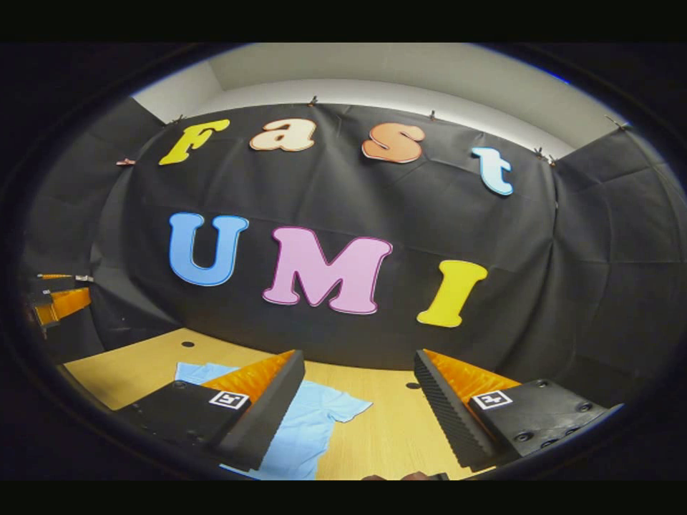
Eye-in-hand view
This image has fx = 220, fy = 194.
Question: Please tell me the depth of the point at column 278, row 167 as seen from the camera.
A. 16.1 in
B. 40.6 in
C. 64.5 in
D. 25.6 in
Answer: D. 25.6 in

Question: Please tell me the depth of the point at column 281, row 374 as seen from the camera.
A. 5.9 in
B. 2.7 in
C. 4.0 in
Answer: C. 4.0 in

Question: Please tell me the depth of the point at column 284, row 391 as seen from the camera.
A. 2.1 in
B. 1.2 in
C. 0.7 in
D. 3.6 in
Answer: D. 3.6 in

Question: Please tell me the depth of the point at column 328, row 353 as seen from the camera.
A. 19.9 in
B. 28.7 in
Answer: B. 28.7 in

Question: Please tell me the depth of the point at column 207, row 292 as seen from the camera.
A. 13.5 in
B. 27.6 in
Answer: B. 27.6 in

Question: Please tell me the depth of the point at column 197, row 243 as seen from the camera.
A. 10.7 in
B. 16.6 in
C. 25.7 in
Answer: C. 25.7 in

